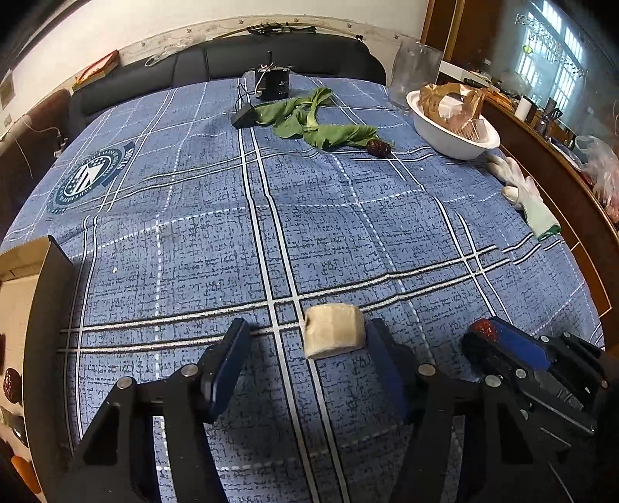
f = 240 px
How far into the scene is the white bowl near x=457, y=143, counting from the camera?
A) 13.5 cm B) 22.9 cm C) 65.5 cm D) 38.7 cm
B
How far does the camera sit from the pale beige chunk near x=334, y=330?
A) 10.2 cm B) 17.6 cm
A
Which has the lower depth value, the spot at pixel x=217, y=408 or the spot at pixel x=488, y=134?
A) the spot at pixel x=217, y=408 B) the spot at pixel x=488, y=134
A
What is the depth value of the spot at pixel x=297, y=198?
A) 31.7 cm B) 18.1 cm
B
